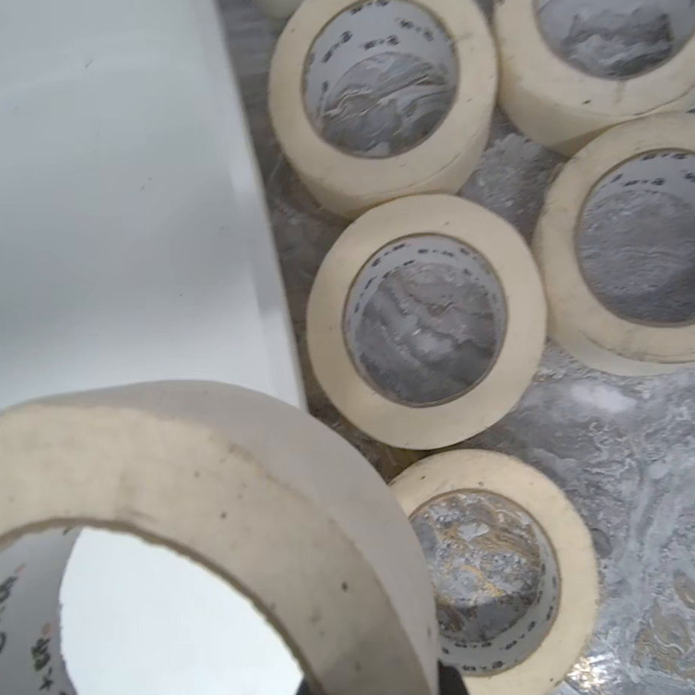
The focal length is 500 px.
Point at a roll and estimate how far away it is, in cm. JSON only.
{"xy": [386, 57], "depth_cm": 29.3}
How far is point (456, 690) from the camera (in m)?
0.085
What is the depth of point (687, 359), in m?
0.231
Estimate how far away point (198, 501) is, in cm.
7.2
